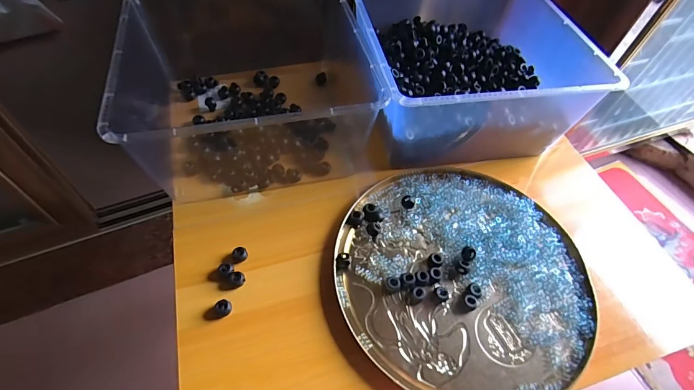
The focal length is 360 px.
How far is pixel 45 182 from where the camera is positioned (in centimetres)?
80.1

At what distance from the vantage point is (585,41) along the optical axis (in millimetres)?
499

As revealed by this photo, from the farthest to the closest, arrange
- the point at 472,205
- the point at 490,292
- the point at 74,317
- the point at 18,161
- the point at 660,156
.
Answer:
the point at 660,156 > the point at 74,317 > the point at 18,161 > the point at 472,205 > the point at 490,292

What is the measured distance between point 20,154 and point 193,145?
1.622 ft

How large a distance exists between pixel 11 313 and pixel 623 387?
1476 mm

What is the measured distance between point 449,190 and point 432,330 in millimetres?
188

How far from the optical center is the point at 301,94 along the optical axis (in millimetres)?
603

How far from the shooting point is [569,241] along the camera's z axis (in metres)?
0.457

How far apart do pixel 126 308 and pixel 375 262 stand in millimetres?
755

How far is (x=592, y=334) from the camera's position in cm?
39.2

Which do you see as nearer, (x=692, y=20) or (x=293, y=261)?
(x=293, y=261)

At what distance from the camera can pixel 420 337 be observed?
1.275ft

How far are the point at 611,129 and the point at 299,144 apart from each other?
104.2 centimetres

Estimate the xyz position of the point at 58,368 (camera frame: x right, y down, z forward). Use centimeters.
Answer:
(-63.2, 38.0, 79.8)

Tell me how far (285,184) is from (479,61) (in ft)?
1.209

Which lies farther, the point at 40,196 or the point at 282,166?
the point at 40,196

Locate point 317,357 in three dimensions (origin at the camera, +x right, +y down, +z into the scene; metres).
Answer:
(-0.031, 0.168, 0.377)

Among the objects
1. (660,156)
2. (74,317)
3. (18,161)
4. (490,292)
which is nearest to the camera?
(490,292)

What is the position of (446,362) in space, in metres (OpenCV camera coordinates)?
(0.102, 0.173, 0.376)

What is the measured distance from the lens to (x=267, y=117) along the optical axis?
0.551m

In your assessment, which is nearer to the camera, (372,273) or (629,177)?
(372,273)

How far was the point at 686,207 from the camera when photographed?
3.891ft

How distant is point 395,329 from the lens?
0.391m
